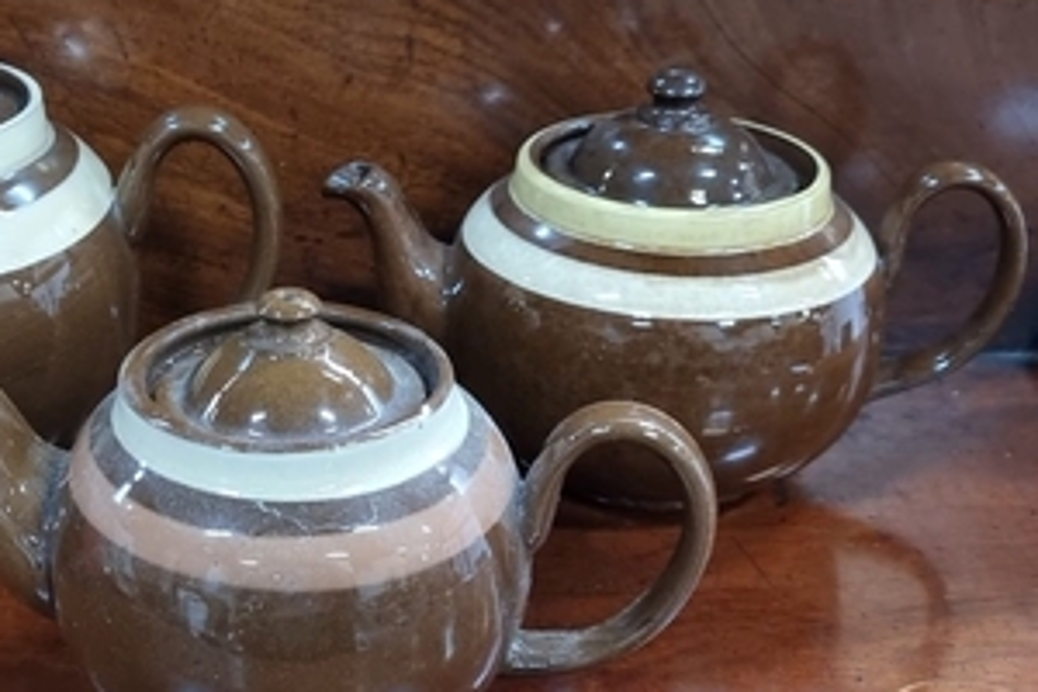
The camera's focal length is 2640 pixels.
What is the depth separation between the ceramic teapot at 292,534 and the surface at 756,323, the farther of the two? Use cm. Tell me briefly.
Something like 11.9 cm.
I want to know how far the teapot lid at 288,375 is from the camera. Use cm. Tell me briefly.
The teapot lid at 288,375 sits about 74.6 cm away.
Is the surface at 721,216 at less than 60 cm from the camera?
no
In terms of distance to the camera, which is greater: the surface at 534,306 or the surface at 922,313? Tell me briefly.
It would be the surface at 922,313.
